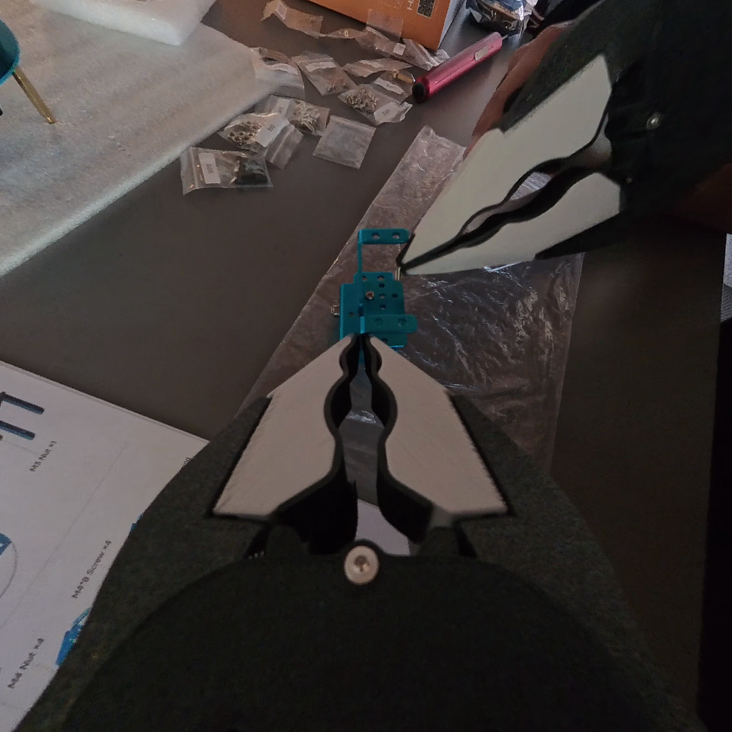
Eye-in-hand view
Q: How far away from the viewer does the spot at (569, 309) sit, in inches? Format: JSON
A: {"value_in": 9.2}
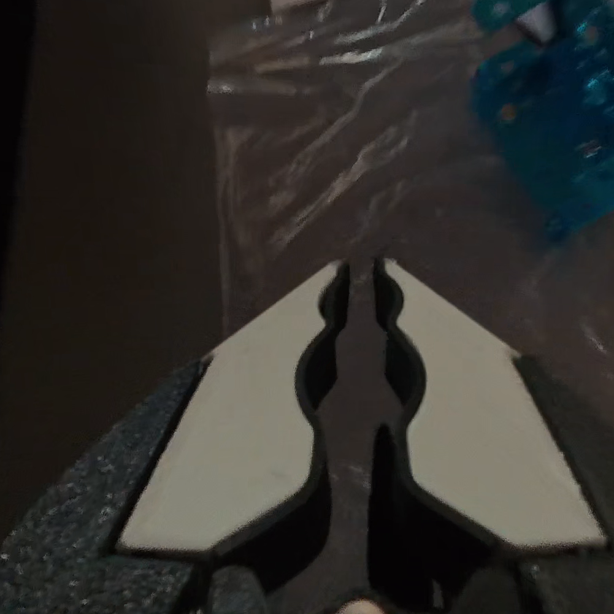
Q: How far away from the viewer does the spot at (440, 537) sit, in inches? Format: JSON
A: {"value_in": 2.6}
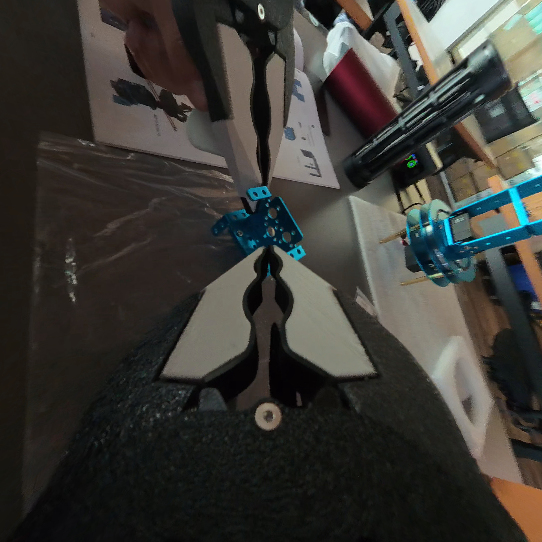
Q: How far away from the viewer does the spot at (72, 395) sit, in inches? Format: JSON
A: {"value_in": 4.8}
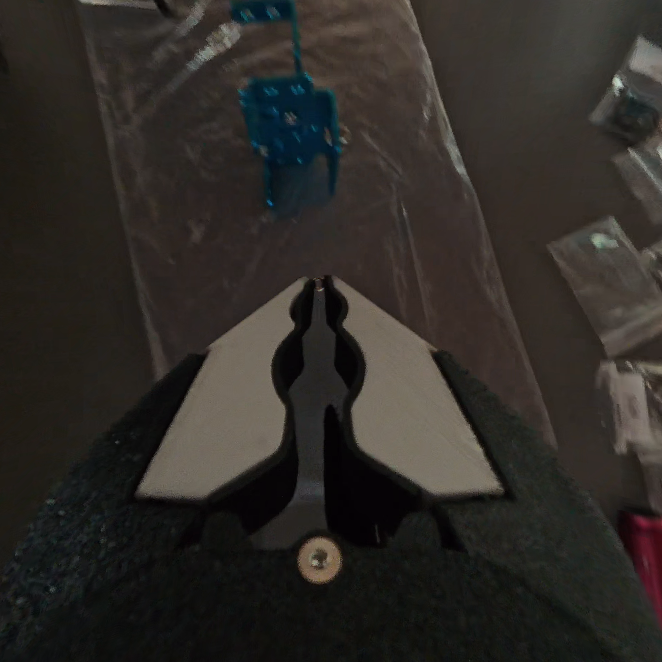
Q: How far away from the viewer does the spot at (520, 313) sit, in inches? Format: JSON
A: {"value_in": 7.3}
